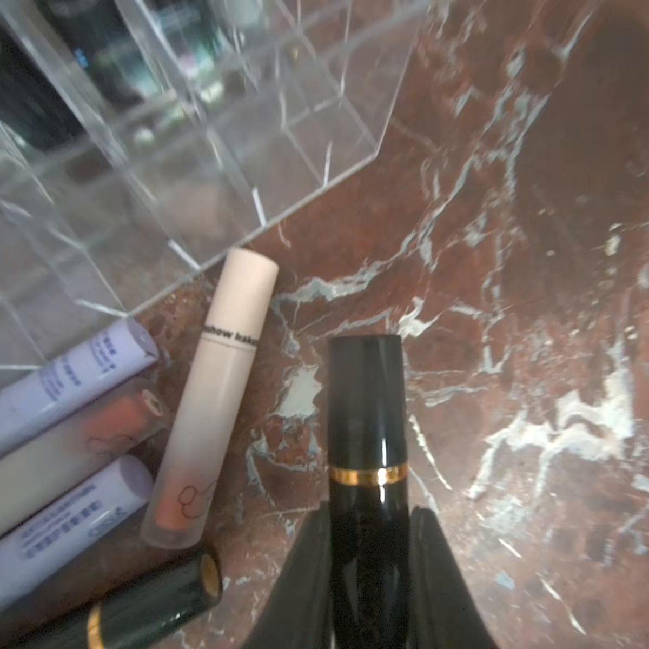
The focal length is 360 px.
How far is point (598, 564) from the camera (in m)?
0.15
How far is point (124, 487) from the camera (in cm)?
11.1
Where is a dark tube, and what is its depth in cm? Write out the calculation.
Position in the image: (363, 598)
Endpoints: (329, 493), (407, 491)
Size in pixels = √((407 − 329)² + (493 − 491)²) = 78 px
Real size ≈ 1.8 cm
Depth = focal length × real size / size in pixels = 360 × 1.8 / 78 = 8.3 cm
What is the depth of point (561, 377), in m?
0.16
